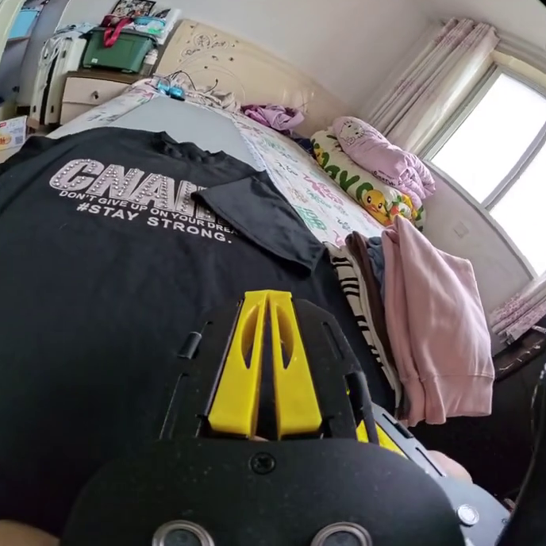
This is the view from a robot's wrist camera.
How far back from the lens is the point at (186, 228) (cm)? A rough figure will do. Return JSON. Answer: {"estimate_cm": 30}
i need the depth for the point at (221, 185)
Answer in cm. A rough figure will do. Return JSON. Answer: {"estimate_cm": 43}
Report the point-to-point distance between the point at (186, 228) and the point at (202, 178). Answer in cm. A rough figure will do. Return JSON. Answer: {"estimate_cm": 19}
Looking at this photo, what's the depth of the point at (202, 178) (cm)? A rough figure will do. Return JSON. Answer: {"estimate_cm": 44}
From where this photo was taken, how far away is the point at (359, 175) (cm)? A rough figure will do. Return JSON. Answer: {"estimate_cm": 131}
How much distance separates the camera from the point at (220, 475) (cm)? A rough figure will do. Return JSON. Answer: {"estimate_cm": 4}
distance camera the point at (349, 111)
Answer in cm. A rough figure will do. Return JSON. Answer: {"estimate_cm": 207}
What's the camera's distance to the point at (274, 223) (cm)? A rough figure will do. Return JSON. Answer: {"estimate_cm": 43}
